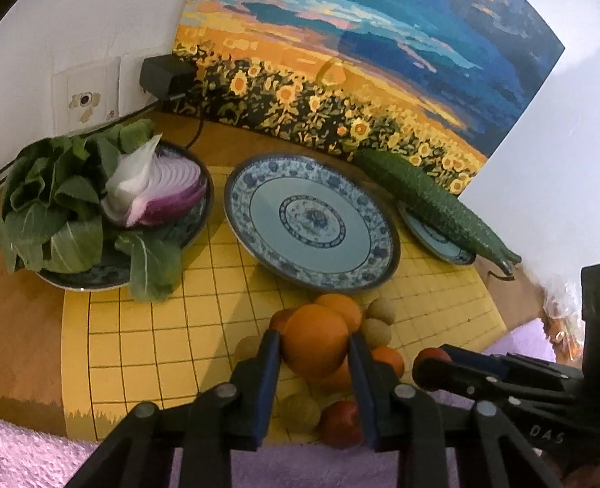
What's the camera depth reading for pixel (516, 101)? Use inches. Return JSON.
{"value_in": 10.9}
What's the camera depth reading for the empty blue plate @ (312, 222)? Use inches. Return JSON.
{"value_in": 10.3}
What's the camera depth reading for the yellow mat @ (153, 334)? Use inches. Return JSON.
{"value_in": 5.9}
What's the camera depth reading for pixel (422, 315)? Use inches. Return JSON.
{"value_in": 9.6}
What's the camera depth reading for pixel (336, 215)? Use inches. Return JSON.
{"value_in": 11.1}
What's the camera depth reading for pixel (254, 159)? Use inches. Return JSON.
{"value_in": 10.6}
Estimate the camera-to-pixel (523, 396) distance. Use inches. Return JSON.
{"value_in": 3.5}
